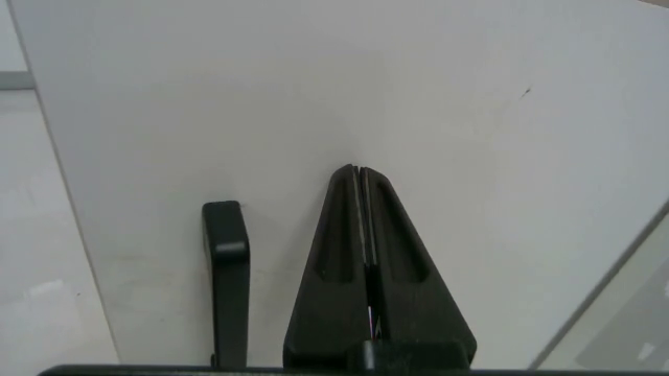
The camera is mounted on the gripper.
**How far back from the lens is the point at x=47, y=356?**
72.8cm

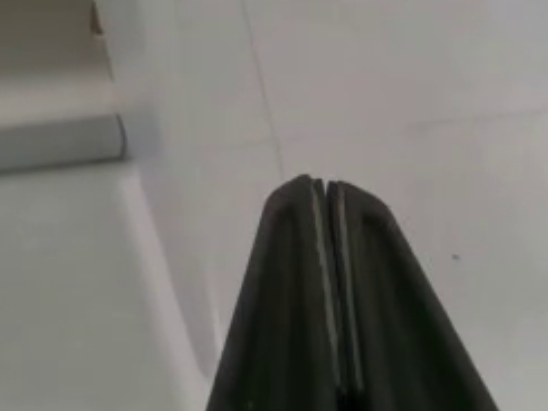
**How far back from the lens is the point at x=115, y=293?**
85.1cm

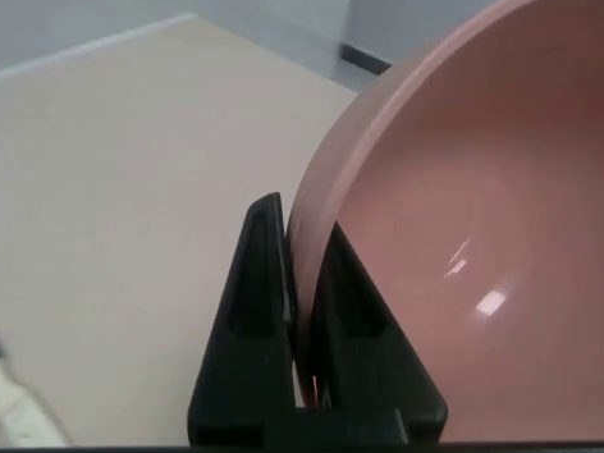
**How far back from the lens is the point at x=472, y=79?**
11.6cm

